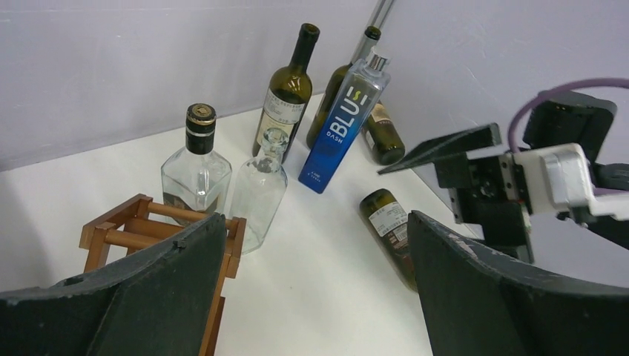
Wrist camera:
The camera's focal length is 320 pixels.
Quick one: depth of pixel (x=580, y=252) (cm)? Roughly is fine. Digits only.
66

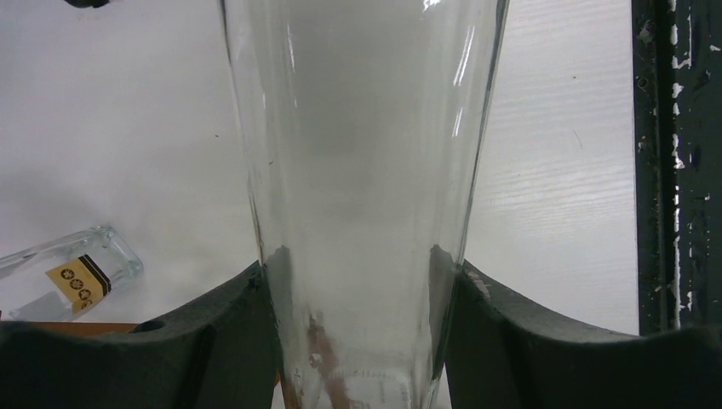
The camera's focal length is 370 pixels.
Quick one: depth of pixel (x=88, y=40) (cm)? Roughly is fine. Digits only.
30

